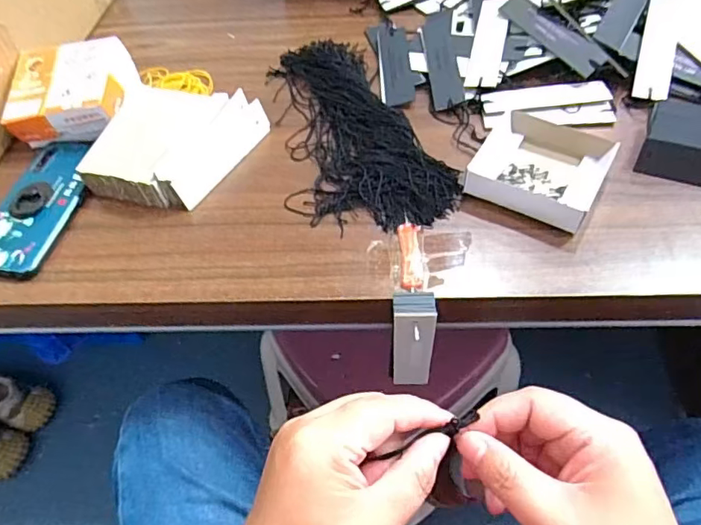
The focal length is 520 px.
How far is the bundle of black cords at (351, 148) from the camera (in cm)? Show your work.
Edges: (285, 198), (460, 197)
True size ~ 17.7 cm
Apparent size = sqrt((460 - 285)**2 + (198 - 197)**2) = 175 px
Depth = focal length * true size / apparent size = 520 * 17.7 / 175 = 52.6 cm
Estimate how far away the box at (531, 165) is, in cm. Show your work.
Edges: (479, 148), (599, 192)
True size ~ 11.6 cm
Apparent size = sqrt((599 - 479)**2 + (192 - 148)**2) = 128 px
Depth = focal length * true size / apparent size = 520 * 11.6 / 128 = 47.1 cm
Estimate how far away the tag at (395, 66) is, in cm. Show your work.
Edges: (391, 27), (398, 106)
True size ~ 9.0 cm
Apparent size = sqrt((398 - 391)**2 + (106 - 27)**2) = 79 px
Depth = focal length * true size / apparent size = 520 * 9.0 / 79 = 59.2 cm
